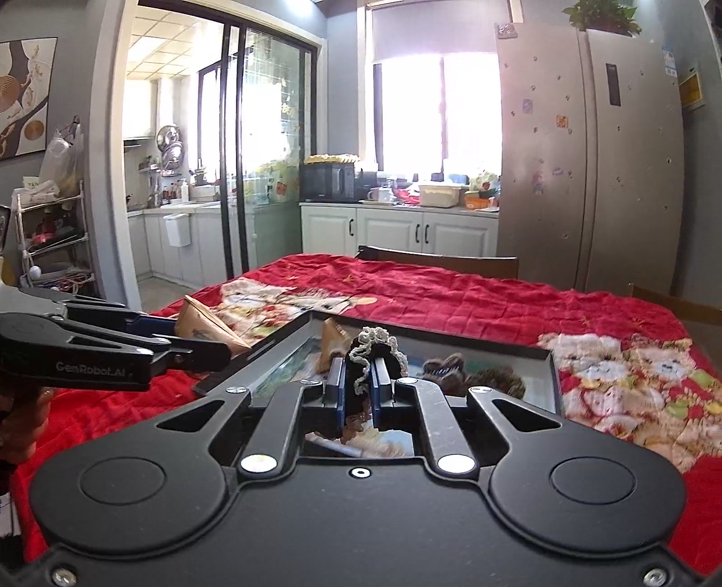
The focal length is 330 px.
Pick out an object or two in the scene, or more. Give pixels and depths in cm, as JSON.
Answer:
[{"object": "box", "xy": [553, 375], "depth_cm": 30.3}]

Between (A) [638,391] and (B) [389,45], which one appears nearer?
(A) [638,391]

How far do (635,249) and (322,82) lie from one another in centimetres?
244.3

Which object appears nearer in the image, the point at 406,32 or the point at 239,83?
the point at 239,83

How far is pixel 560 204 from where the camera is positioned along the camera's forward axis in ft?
4.074

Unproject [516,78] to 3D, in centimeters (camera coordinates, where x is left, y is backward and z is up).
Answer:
(-69.1, -115.8, 90.5)

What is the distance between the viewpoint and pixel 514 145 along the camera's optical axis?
1267 mm

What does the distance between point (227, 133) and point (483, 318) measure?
1.885 m

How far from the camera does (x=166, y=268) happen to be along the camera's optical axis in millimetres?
3161

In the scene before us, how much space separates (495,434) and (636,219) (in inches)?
62.16

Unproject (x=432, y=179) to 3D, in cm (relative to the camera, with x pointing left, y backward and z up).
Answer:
(-52.0, -226.2, 73.9)

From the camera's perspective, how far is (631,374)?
32.1 centimetres

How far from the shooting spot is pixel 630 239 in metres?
1.106

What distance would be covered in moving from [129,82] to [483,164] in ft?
12.803

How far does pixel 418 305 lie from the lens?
0.569m

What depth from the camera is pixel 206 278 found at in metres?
2.790

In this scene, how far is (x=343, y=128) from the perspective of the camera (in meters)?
2.429
